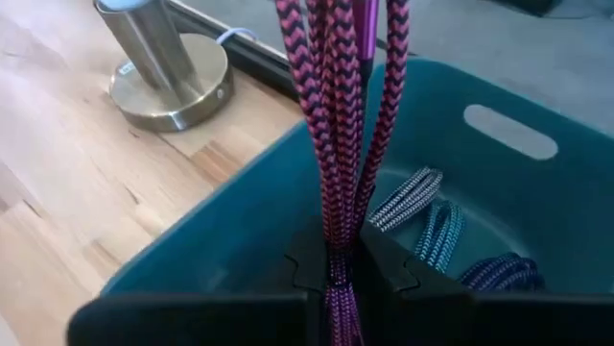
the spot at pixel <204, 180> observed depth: 21.3 cm
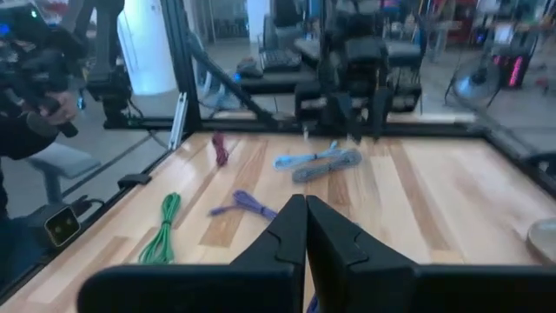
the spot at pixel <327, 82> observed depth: 42.7 cm
